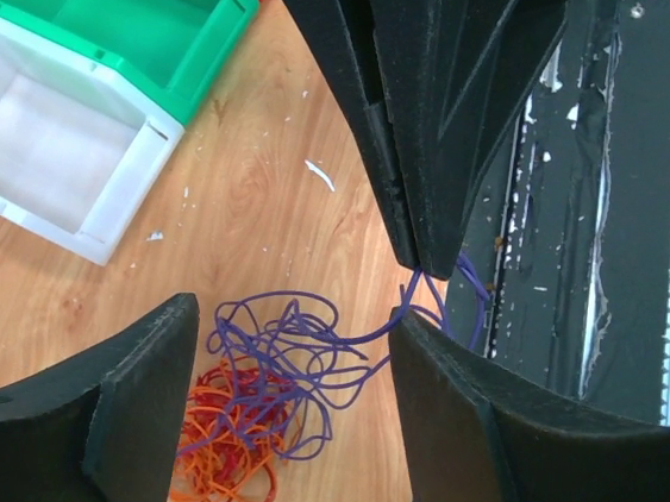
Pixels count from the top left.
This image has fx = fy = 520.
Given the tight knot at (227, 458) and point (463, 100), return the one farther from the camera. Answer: the tight knot at (227, 458)
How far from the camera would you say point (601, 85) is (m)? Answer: 0.426 metres
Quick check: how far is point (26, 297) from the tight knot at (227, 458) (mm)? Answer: 198 millimetres
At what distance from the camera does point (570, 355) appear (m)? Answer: 0.379 metres
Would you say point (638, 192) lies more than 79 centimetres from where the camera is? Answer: no
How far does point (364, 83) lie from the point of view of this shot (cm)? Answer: 11.7 centimetres
